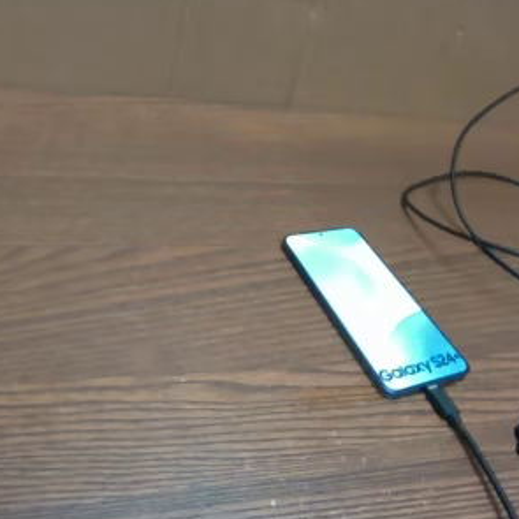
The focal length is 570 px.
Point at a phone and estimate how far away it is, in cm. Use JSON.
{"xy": [403, 350], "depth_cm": 40.0}
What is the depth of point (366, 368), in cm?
38.5
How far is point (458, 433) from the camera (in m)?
0.362
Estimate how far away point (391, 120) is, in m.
0.726
